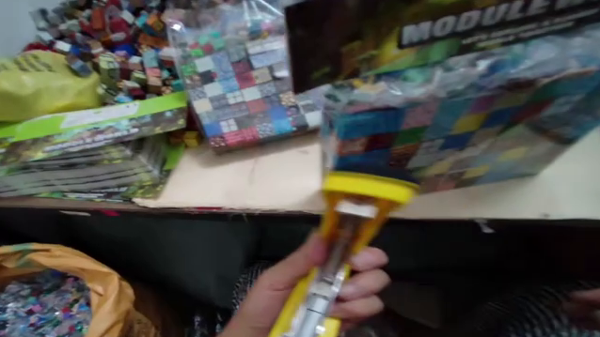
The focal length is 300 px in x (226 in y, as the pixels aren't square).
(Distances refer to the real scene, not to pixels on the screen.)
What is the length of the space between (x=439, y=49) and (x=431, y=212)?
0.185 meters

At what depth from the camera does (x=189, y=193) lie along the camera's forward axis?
1.144 ft

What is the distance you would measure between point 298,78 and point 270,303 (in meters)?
0.187

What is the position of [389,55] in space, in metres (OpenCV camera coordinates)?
(0.047, -0.081, 0.208)

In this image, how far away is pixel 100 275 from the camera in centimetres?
37.6

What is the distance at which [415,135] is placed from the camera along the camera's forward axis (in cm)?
25.0

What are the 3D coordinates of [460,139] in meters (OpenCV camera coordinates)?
(0.118, -0.025, 0.271)

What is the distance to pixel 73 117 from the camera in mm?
400

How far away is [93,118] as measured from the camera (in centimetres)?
39.1

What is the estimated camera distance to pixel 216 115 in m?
0.378

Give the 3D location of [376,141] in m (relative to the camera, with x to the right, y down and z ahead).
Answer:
(0.052, -0.023, 0.244)

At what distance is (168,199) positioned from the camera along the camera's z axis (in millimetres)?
342

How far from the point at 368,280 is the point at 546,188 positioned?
243mm

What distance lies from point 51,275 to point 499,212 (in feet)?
2.454

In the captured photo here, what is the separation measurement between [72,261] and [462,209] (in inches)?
20.21

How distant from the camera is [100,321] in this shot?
30.6 cm

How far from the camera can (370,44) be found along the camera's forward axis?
20.2cm

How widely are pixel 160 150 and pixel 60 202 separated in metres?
0.171
